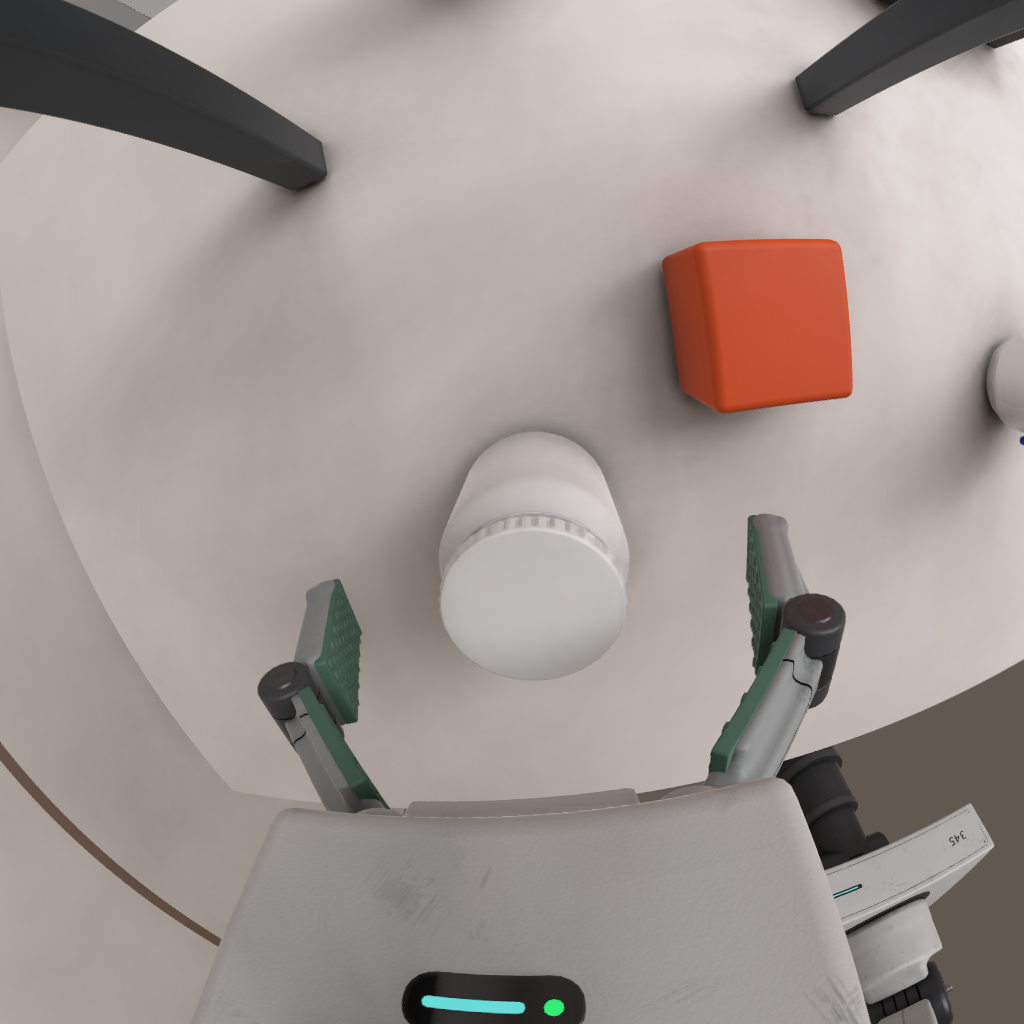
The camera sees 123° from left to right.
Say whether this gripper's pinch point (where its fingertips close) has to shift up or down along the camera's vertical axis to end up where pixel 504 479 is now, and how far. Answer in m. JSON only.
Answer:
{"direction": "up", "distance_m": 0.033}

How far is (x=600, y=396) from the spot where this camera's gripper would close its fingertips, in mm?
89

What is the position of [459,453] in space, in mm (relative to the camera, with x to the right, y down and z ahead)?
(-24, -26, 213)

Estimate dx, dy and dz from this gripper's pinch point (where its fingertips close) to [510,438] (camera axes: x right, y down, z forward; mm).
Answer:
(-11, -54, 43)

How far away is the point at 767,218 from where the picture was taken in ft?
0.527

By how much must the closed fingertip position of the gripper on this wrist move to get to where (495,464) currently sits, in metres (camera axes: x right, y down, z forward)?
(-0.016, -0.040, 0.015)

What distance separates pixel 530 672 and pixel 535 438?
3.66 inches

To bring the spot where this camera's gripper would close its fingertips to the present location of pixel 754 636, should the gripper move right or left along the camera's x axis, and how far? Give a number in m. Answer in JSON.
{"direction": "right", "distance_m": 0.054}

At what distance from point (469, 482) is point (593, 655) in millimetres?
77

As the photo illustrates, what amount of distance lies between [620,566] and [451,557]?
0.181 feet

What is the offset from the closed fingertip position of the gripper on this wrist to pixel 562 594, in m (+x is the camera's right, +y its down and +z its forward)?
(0.004, 0.001, -0.022)

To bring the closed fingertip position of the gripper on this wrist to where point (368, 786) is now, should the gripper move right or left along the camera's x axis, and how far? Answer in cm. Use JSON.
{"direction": "left", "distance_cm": 3.8}

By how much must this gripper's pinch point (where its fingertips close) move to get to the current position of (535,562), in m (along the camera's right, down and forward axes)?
(-0.004, -0.009, -0.026)

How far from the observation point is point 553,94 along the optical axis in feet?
0.479

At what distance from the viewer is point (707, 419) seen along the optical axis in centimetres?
20.0

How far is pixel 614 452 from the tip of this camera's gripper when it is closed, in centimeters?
8.1

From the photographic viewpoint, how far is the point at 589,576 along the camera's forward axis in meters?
0.132

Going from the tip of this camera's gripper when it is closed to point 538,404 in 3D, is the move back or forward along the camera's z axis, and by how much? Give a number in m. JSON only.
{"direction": "forward", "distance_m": 0.046}

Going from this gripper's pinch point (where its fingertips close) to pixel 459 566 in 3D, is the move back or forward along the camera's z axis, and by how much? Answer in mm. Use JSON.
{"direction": "back", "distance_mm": 24}

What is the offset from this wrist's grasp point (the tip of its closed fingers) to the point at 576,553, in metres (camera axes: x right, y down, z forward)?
(0.007, -0.012, -0.027)
